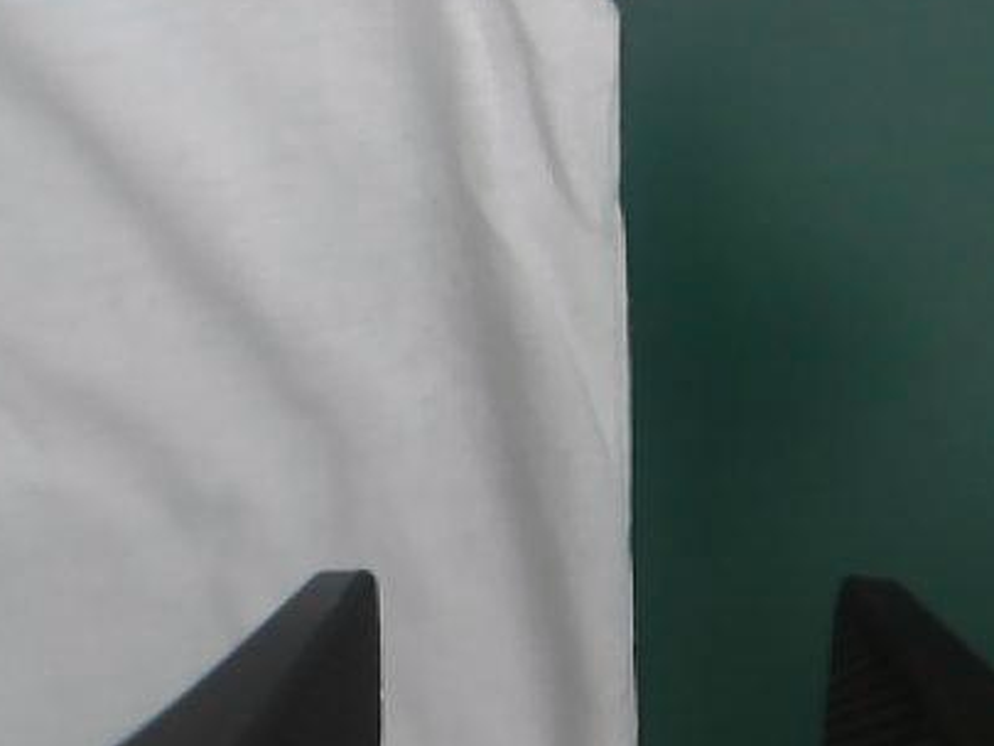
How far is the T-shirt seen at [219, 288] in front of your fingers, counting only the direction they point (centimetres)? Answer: 8.5
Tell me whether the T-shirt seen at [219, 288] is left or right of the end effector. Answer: left
